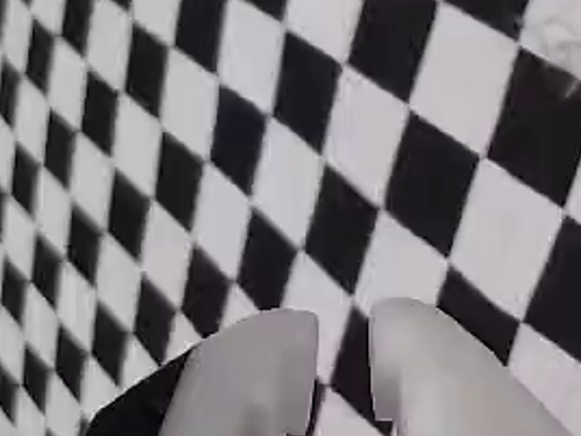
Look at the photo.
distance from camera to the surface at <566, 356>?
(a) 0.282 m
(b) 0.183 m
b
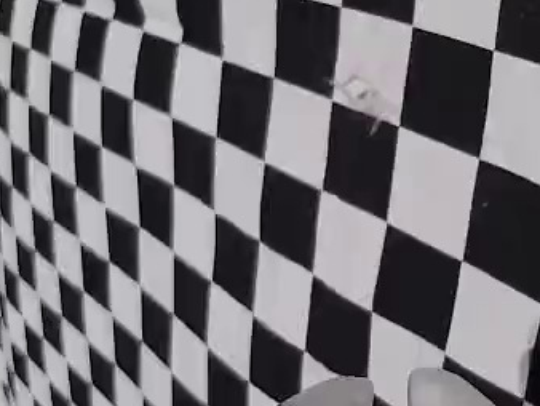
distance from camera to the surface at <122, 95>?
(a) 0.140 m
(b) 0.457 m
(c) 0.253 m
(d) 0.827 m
c
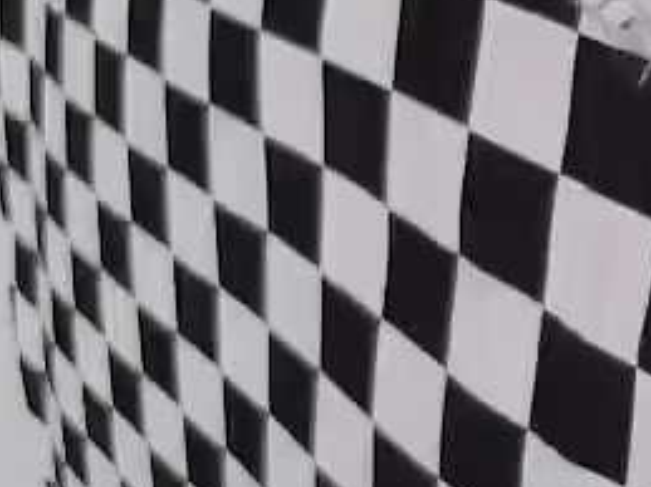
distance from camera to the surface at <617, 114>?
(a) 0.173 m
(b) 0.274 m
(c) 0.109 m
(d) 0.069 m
a
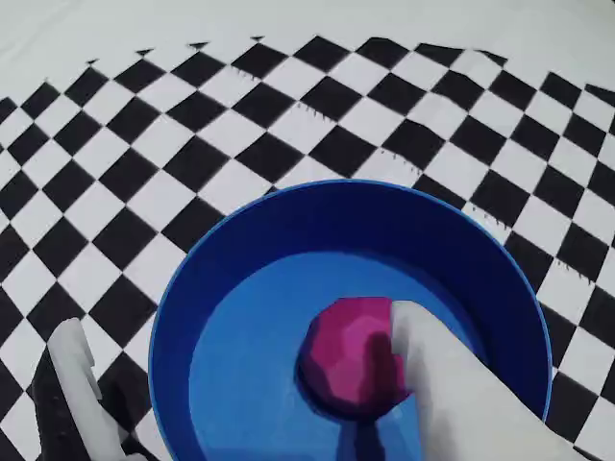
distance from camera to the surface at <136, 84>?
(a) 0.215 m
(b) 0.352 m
a
